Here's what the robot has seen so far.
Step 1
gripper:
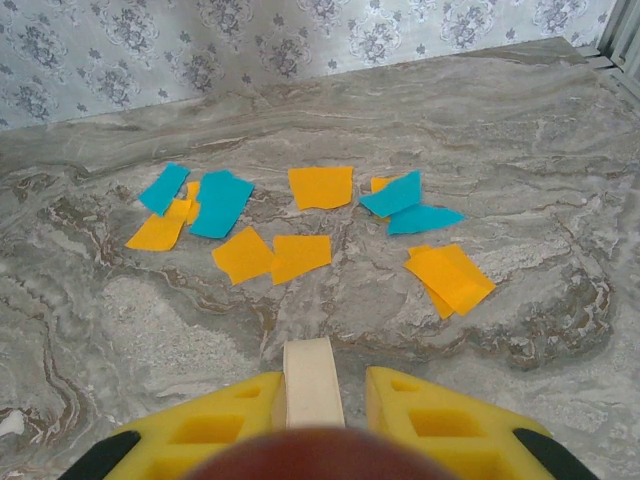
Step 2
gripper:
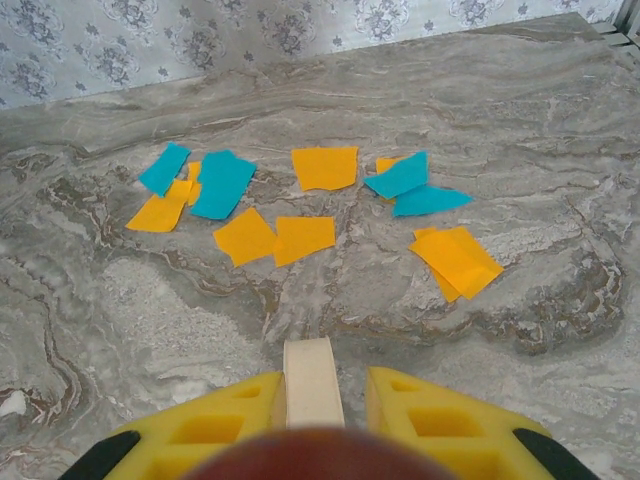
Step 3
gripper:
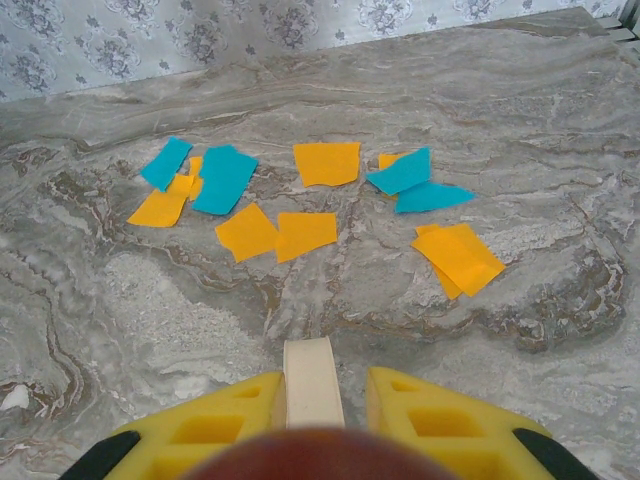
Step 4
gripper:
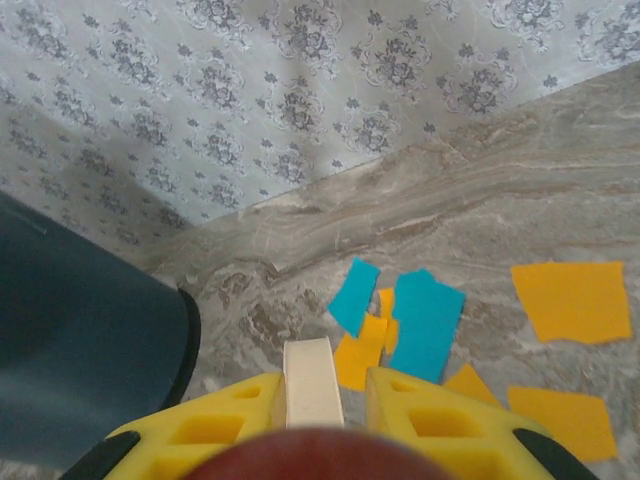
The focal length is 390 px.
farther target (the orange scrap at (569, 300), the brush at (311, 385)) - The orange scrap
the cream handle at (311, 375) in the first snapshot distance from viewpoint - 4.0 in
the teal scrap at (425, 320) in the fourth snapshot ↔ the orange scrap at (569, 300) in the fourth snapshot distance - 4.0 in
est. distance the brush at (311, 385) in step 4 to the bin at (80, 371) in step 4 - 11.6 in
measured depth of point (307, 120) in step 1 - 18.3 in
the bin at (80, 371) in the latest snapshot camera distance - 13.8 in
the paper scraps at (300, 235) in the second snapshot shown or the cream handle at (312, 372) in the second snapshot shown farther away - The paper scraps
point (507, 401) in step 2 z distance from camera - 9.4 in
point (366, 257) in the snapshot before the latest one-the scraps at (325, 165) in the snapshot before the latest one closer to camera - Point (366, 257) in the snapshot before the latest one
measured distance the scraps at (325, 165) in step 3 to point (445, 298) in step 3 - 6.8 in
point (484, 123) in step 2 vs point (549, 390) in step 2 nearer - Point (549, 390) in step 2
